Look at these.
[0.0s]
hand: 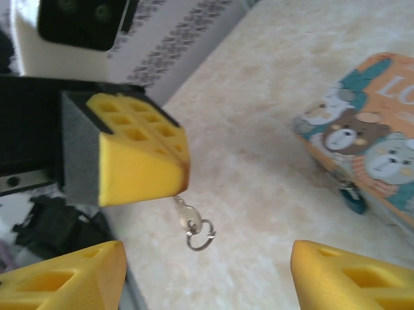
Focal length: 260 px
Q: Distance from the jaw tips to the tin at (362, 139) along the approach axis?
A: Around 143 millimetres to go.
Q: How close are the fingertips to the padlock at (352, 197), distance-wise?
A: 209 millimetres in a straight line.
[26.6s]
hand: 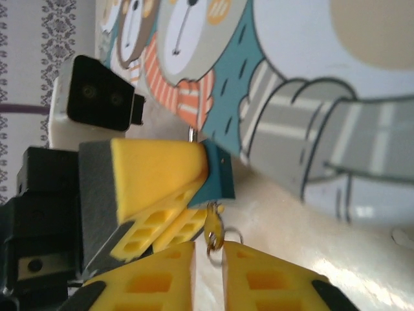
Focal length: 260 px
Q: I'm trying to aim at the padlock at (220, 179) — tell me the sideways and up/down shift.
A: Roughly 5 millimetres right and 22 millimetres up.
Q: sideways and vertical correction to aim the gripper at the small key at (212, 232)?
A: The move is 1 millimetre right and 3 millimetres up.
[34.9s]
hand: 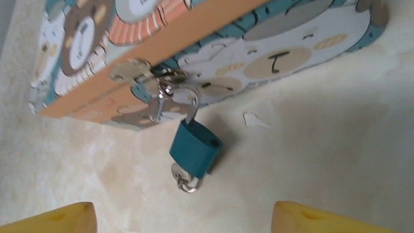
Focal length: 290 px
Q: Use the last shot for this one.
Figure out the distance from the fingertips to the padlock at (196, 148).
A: roughly 51 millimetres
